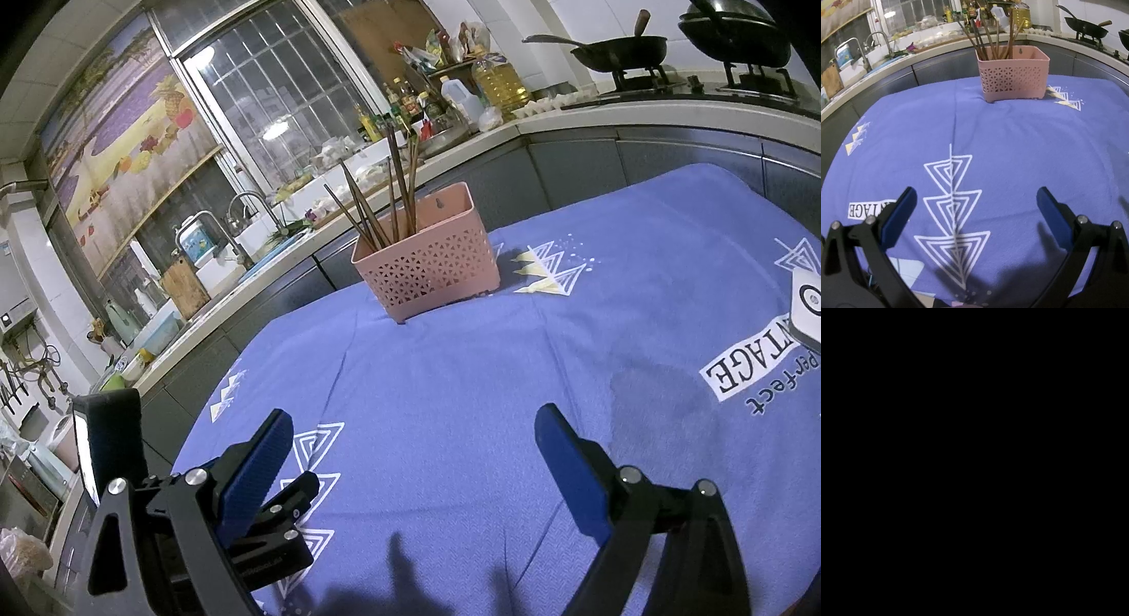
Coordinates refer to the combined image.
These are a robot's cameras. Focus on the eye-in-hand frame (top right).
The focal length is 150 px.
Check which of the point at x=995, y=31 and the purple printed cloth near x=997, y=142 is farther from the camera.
The point at x=995, y=31
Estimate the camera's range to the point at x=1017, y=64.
26.1 centimetres
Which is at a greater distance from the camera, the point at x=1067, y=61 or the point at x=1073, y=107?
The point at x=1067, y=61
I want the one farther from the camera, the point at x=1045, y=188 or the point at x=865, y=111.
The point at x=865, y=111
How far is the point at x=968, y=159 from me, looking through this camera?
24.0 centimetres
